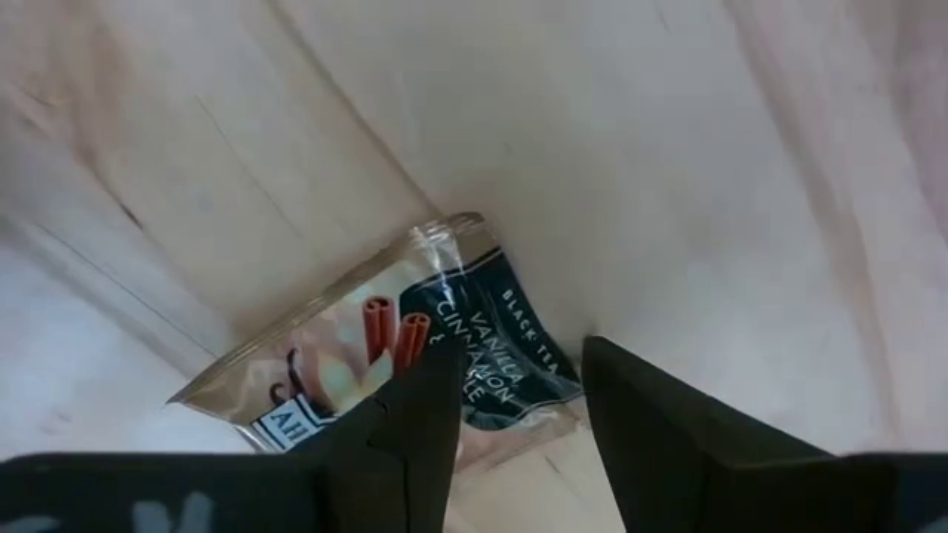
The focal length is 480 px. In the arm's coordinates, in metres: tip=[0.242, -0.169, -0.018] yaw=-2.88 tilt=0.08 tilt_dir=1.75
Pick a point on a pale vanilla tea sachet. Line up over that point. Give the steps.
Pale vanilla tea sachet: at (393, 356)
Spot straight below the gripper: (521, 352)
Error right in the image ≈ -0.028 m
Error up in the image ≈ 0.004 m
Image right, in the arm's axes = (cos(yaw), sin(yaw)) = (cos(-2.88), sin(-2.88)) = (-0.966, -0.259)
Image up, in the arm's axes = (-sin(yaw), cos(yaw)) = (0.259, -0.966)
Move = error right · image right + error up · image up = -0.028 · (-0.966, -0.259) + 0.004 · (0.259, -0.966) = (0.028, 0.003) m
New position = tip + move = (0.242, -0.169) + (0.028, 0.003) = (0.270, -0.166) m
Distance to move = √(0.028² + 0.003²) = 0.028 m
Lined up before moving (within 0.02 m)? 0.028 ≥ 0.02, so no
